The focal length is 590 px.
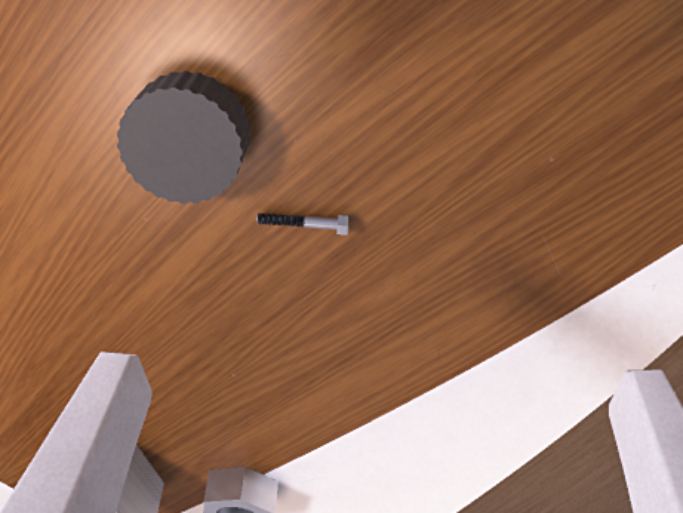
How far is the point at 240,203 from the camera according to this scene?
19.2 centimetres

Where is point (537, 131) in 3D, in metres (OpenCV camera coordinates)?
(0.059, -0.038, 0.169)

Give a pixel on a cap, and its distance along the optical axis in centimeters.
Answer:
(184, 137), 16.2 centimeters

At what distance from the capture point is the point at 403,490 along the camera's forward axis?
0.308 metres

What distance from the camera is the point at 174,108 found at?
0.514 feet

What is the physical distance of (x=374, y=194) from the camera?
187mm

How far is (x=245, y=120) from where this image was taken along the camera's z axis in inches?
6.65

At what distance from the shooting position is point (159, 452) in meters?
0.295

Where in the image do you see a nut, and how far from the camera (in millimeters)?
[243,494], 285 millimeters

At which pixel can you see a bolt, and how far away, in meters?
(307, 221), 0.189 meters

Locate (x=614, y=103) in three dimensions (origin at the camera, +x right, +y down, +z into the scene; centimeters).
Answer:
(8.2, -4.7, 16.1)

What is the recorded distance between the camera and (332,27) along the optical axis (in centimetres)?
15.3

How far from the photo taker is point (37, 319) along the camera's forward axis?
0.233 metres
